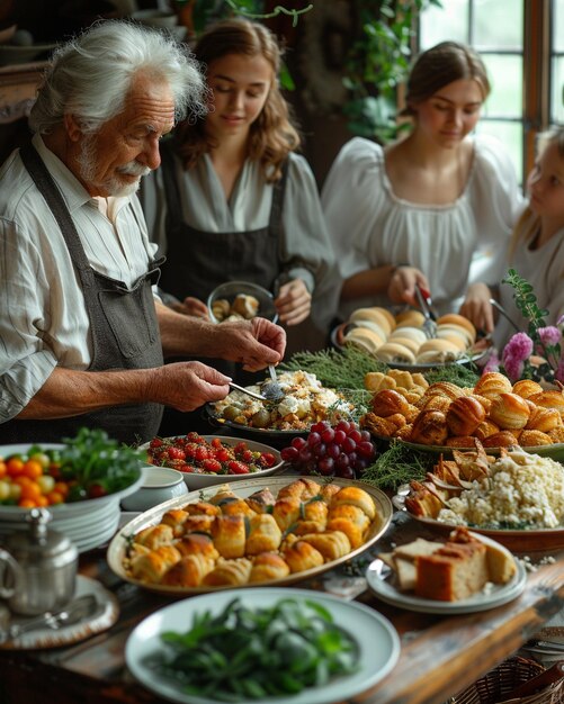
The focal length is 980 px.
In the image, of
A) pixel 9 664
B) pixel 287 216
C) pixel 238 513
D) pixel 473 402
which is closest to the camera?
pixel 9 664

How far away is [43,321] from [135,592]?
0.88 m

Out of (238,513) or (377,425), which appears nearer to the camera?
(238,513)

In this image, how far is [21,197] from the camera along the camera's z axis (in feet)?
8.02

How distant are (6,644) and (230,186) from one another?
8.59ft

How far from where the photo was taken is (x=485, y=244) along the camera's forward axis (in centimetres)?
439

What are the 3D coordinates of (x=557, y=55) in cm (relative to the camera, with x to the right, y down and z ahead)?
(139, -150, 497)

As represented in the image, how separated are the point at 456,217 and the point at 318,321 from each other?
766mm

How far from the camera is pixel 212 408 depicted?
2.85 metres

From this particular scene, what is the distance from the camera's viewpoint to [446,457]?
236 centimetres

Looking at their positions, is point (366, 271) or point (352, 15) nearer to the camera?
point (366, 271)

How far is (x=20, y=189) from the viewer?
246cm

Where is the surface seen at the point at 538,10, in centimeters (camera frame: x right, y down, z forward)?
(129, -172, 495)

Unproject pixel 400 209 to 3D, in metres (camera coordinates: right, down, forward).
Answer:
(0.52, -0.62, 4.32)

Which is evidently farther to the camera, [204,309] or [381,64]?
[381,64]

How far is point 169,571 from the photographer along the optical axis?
5.77 ft

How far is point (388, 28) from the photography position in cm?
531

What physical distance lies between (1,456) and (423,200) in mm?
2826

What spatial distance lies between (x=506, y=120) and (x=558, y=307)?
185 cm

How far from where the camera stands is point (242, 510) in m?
2.01

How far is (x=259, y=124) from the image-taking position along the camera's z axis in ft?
12.8

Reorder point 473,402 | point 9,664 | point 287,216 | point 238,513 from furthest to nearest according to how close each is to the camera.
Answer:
point 287,216 → point 473,402 → point 238,513 → point 9,664

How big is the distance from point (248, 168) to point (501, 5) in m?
2.04
